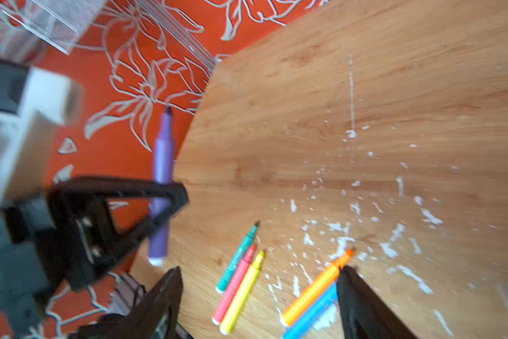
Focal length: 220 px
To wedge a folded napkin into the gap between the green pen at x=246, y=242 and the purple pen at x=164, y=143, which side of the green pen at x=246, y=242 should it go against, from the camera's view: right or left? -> left
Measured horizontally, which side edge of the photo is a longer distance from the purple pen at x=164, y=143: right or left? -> right
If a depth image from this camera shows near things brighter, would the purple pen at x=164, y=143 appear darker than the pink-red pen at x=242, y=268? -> no
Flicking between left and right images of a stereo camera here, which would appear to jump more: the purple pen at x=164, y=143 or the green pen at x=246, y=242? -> the purple pen
